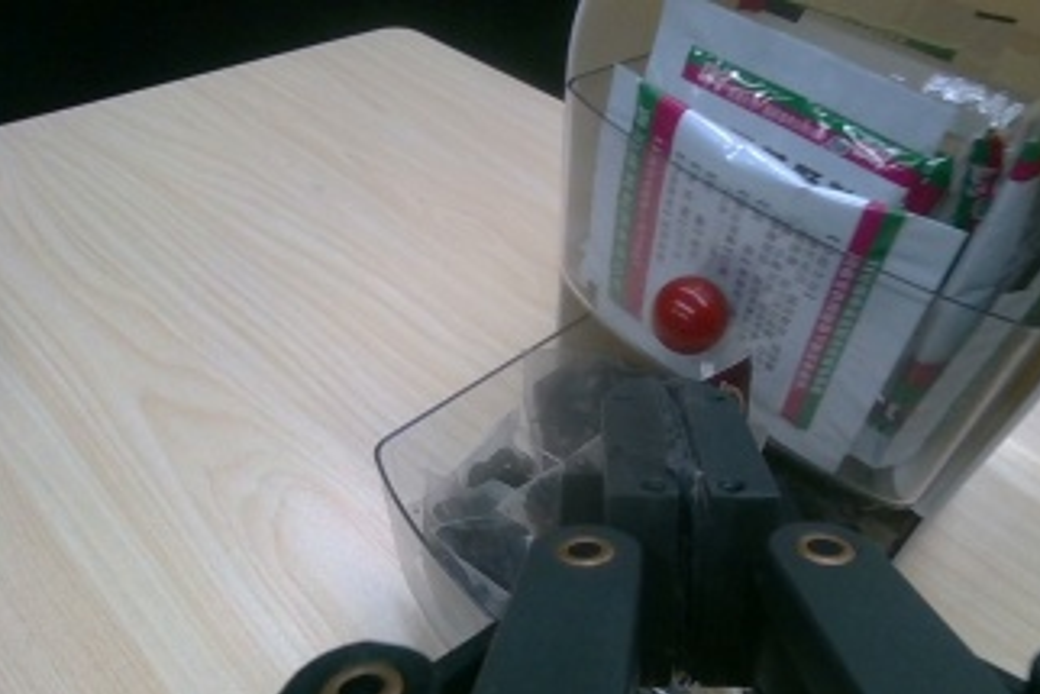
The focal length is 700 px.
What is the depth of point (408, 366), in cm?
32.7
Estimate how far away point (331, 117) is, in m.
0.482
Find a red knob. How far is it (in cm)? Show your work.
Location: (689, 311)
Opposite edges: (691, 275), (691, 353)
Size in the image = 353 − 275 = 78 px
Physical size ≈ 1.7 cm
Distance from the camera = focal length × physical size / size in the image = 700 × 1.7 / 78 = 15.3 cm
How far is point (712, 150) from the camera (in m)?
0.141
